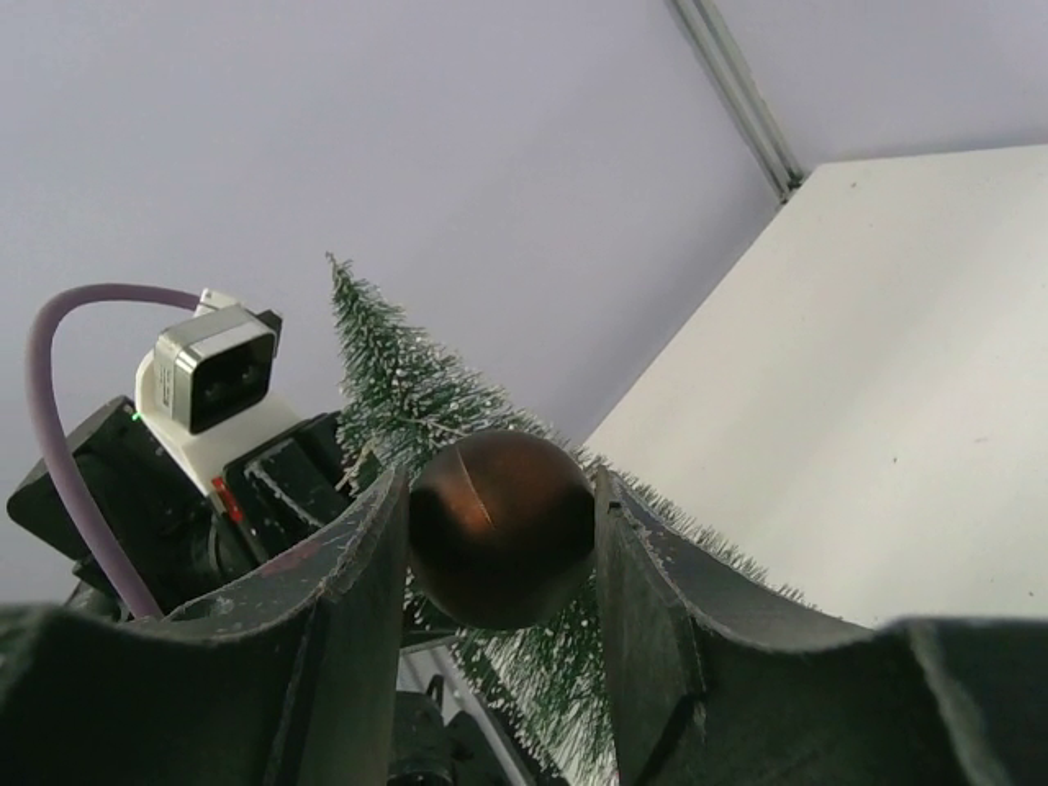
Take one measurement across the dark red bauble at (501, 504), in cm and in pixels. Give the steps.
Actual size ~ 4.3 cm
Edge pixels: (501, 431), (501, 629)
Size in pixels = 629 - 431 = 198 px
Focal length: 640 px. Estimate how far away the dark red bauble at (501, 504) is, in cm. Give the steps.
Depth = focal length * actual size / size in pixels = 640 * 4.3 / 198 = 13.9 cm
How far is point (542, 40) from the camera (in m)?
0.690
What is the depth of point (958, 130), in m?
0.642
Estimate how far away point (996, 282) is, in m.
0.523
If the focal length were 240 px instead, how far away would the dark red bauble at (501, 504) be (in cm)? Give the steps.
Depth = focal length * actual size / size in pixels = 240 * 4.3 / 198 = 5.2 cm
